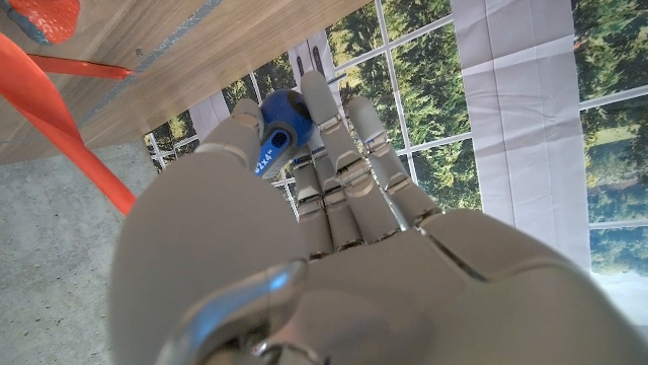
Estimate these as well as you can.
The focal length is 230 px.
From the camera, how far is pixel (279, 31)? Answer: approx. 42.6cm
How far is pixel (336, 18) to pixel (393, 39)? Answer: approx. 12.2cm
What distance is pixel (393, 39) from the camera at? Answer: approx. 44.6cm
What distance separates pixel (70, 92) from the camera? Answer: approx. 36.4cm
